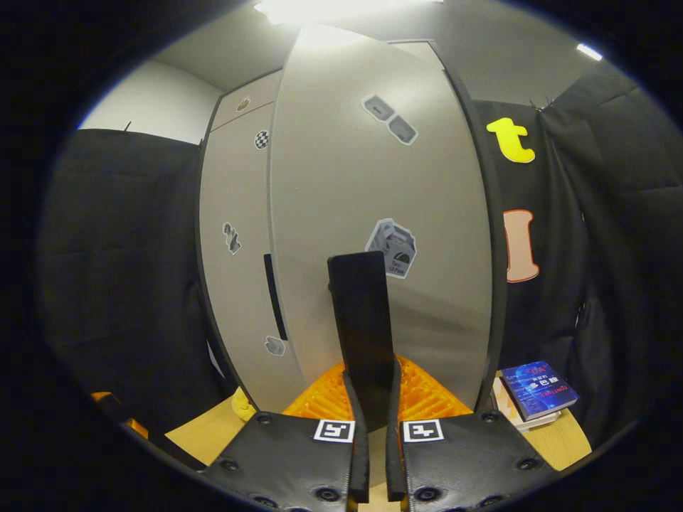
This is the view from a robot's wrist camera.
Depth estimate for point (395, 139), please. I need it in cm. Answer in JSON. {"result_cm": 13.3}
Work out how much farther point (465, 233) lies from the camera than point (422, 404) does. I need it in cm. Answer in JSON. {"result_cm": 5.3}
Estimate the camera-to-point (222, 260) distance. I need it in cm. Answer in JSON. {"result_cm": 19.0}
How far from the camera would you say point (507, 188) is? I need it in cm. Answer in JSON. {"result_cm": 33.9}
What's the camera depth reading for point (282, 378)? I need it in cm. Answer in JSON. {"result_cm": 17.9}
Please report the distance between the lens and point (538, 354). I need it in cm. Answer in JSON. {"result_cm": 31.1}
